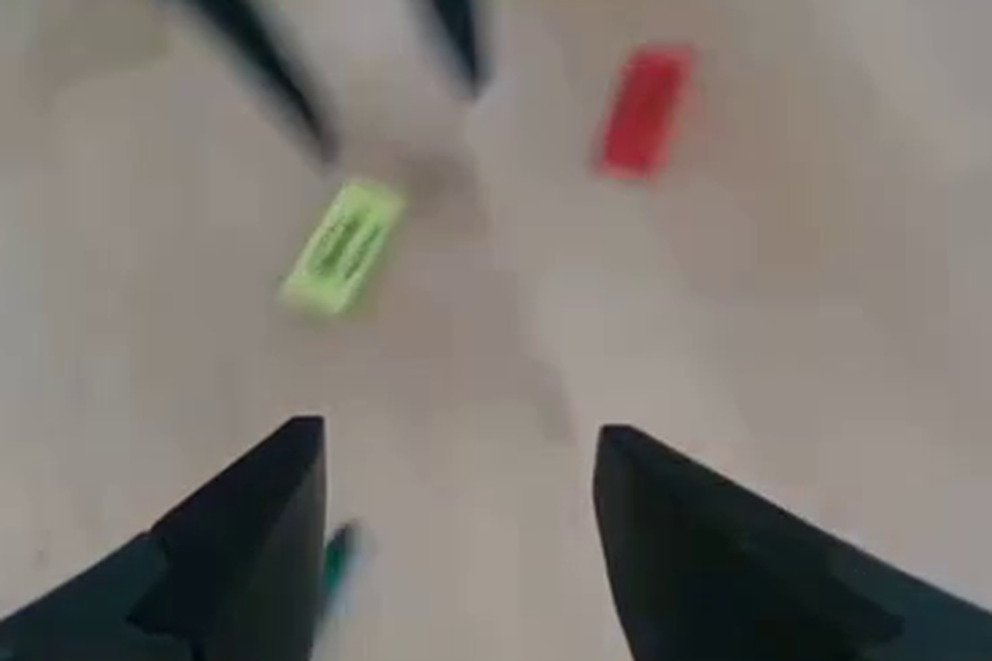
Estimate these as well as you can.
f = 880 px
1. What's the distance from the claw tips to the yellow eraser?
186 millimeters
